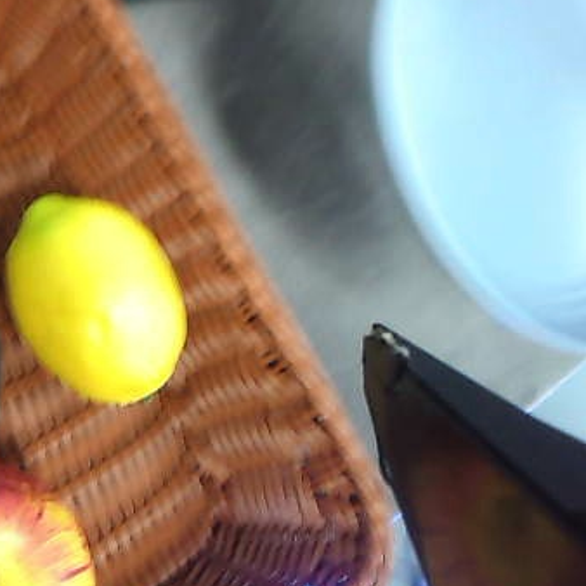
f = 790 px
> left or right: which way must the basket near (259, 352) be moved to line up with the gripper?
left
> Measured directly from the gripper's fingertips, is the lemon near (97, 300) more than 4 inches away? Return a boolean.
true
